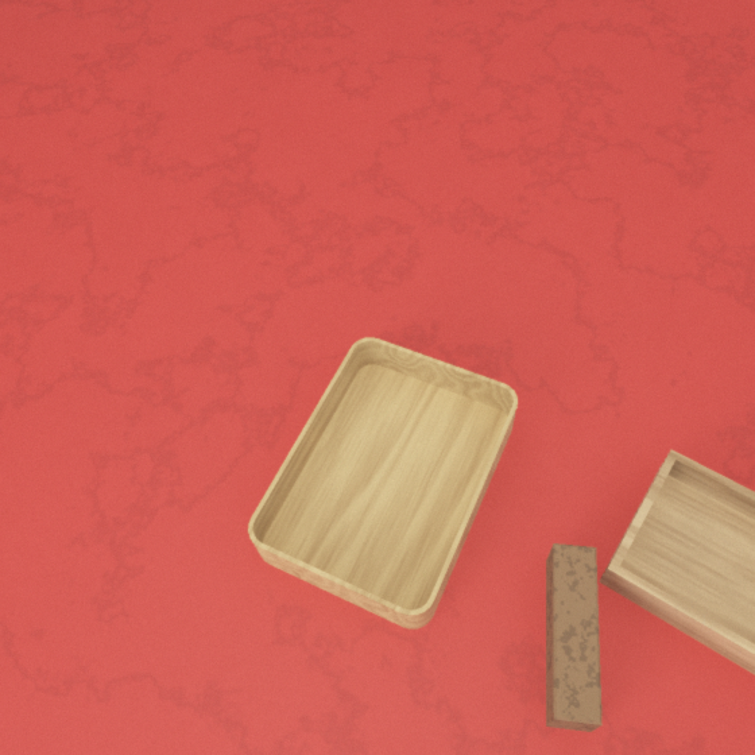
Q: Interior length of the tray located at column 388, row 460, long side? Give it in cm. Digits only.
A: 9.4
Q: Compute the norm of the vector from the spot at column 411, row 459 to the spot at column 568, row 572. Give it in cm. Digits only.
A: 7.5
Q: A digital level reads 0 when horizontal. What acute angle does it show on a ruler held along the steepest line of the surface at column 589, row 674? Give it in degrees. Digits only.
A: 0
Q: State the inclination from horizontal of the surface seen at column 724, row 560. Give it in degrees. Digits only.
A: 0
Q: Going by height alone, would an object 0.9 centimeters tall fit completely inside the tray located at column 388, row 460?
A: Yes.
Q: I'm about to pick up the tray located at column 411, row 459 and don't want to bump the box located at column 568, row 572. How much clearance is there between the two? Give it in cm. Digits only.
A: 3.0
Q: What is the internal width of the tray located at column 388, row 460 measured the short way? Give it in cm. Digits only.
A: 6.8
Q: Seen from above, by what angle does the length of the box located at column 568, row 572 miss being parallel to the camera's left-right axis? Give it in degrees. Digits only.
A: 83
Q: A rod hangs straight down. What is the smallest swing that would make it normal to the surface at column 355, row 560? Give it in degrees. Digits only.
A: 0
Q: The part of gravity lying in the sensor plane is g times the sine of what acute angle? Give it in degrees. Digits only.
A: 32
